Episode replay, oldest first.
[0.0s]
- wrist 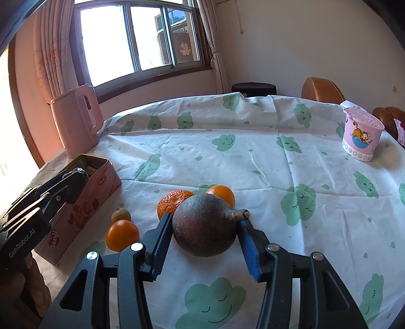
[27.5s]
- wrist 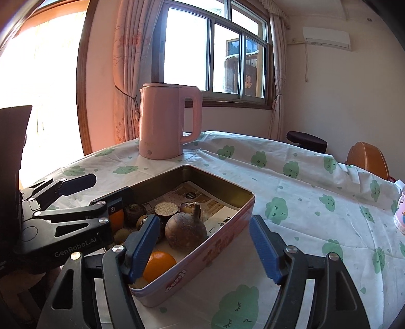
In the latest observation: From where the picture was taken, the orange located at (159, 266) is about 12.2 cm away.
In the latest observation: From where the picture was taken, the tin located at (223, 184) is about 25.4 cm away.
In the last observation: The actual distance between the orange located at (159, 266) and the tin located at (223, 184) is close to 16.4 cm.
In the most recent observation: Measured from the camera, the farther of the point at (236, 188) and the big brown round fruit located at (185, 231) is the point at (236, 188).
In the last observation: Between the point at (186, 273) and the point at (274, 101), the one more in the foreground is the point at (186, 273).
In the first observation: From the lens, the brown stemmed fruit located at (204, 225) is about 9.1 cm away.
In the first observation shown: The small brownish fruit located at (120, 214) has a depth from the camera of 16.2 cm.
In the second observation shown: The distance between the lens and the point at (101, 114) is 85.1 cm.
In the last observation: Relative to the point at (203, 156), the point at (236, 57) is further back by 112.1 cm.
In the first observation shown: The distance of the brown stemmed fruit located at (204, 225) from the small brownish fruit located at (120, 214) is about 12.2 cm.
